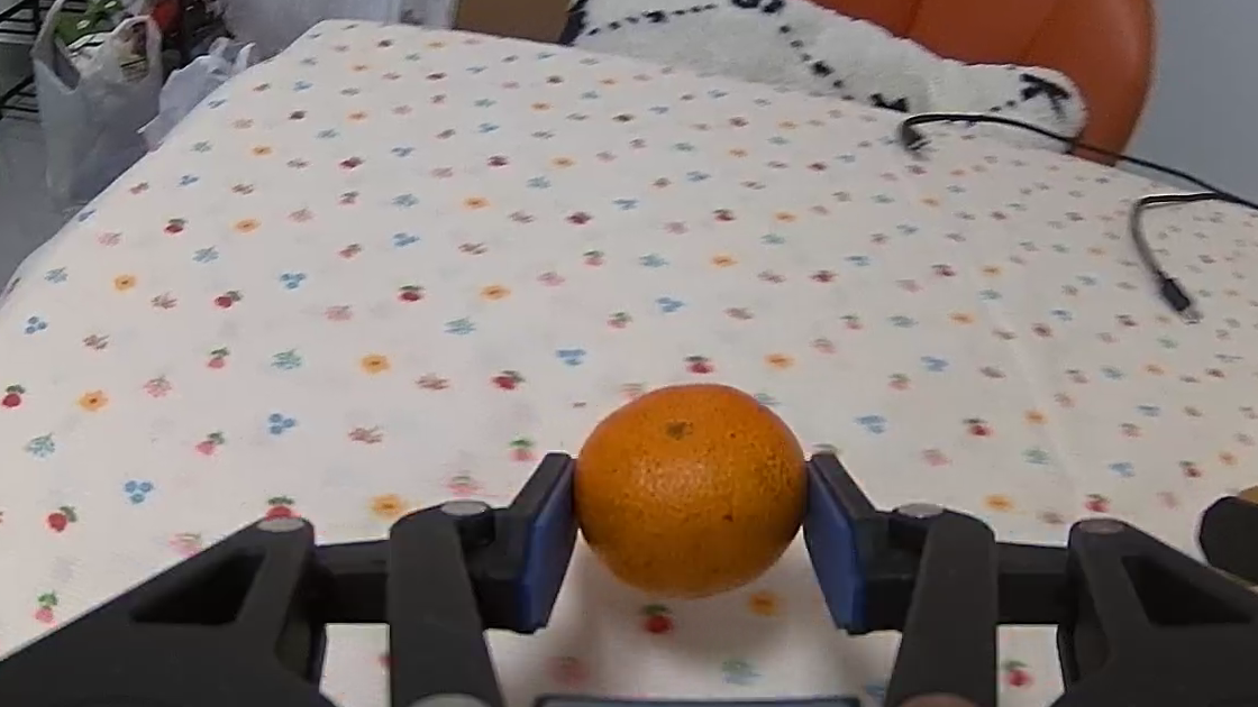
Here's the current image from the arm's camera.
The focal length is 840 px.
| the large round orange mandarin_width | 39 mm. |
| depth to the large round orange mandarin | 131 mm. |
